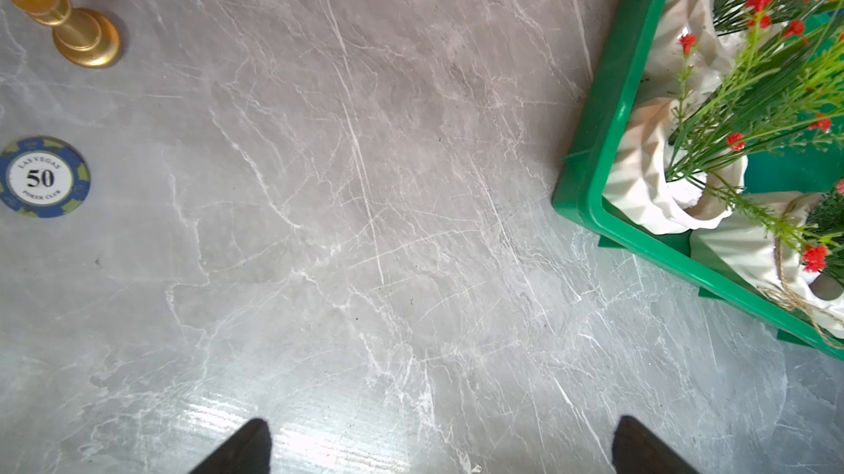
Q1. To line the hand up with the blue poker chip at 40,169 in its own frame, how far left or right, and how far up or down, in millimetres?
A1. 219 mm to the left, 33 mm up

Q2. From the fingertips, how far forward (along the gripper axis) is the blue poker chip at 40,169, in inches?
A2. about 4.9 in

